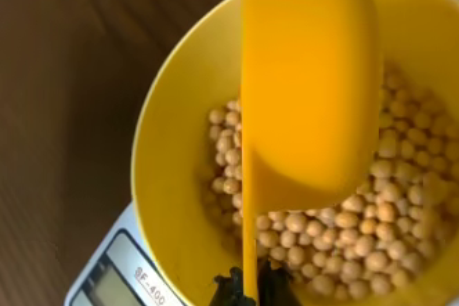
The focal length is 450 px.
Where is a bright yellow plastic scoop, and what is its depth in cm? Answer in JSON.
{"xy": [311, 51], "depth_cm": 9.4}
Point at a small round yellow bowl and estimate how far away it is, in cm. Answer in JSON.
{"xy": [441, 40], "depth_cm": 13.2}
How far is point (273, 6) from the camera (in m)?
0.10
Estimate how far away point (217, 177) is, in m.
0.18
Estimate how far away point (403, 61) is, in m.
0.15
